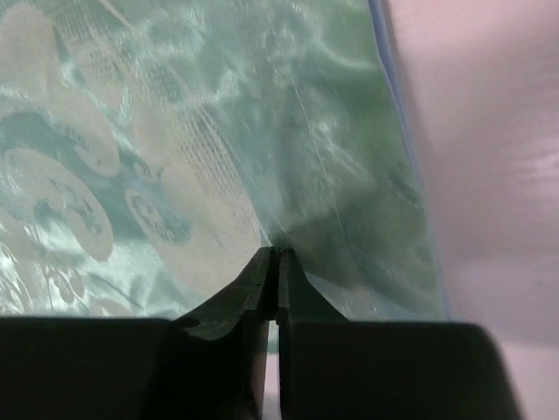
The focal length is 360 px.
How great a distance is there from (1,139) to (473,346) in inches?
8.89

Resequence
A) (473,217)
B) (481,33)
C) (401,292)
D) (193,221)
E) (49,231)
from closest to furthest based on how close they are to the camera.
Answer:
1. (481,33)
2. (473,217)
3. (401,292)
4. (193,221)
5. (49,231)

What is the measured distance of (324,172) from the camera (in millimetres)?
121

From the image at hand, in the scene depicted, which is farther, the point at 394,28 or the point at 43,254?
the point at 43,254

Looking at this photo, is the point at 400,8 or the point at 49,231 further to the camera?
the point at 49,231

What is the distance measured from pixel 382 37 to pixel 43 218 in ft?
0.686

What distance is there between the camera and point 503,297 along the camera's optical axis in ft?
0.393

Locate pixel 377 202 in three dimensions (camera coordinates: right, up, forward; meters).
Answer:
(0.033, 0.003, 0.118)

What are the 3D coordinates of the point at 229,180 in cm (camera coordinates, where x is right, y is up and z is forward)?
(-1.9, 1.1, 14.0)

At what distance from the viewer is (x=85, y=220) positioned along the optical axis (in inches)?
7.65

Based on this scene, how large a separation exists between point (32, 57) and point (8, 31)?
0.012 metres

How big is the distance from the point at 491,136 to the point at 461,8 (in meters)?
0.034

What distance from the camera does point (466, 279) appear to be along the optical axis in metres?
0.121

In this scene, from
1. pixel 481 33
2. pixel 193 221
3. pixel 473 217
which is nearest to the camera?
pixel 481 33

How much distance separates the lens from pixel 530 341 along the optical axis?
0.410ft

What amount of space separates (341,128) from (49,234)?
194mm

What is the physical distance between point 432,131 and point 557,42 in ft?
0.110

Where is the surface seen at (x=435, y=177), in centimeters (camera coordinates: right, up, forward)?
(4.8, 1.0, 10.8)

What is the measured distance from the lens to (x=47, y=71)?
147mm

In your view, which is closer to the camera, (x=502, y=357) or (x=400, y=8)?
(x=400, y=8)

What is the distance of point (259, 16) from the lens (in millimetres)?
103

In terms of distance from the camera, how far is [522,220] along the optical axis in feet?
0.342

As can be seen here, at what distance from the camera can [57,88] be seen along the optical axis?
150 millimetres
